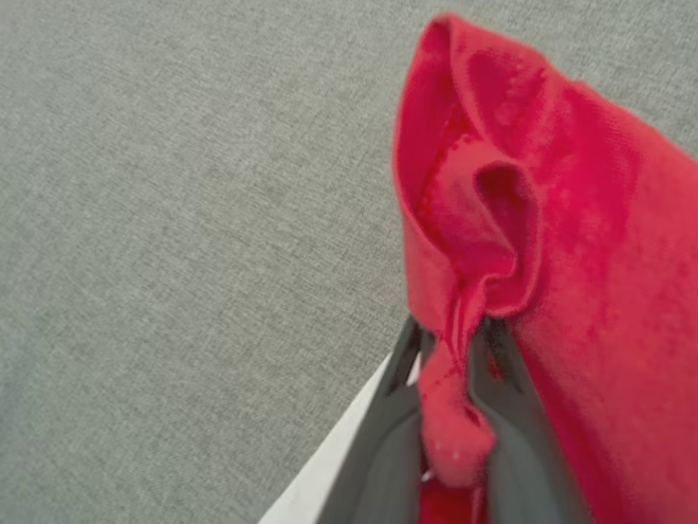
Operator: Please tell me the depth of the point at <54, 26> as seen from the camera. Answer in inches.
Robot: 11.4 inches
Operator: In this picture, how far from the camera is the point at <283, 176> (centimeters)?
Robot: 19.0 centimeters
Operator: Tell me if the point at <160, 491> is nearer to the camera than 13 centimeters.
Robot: No
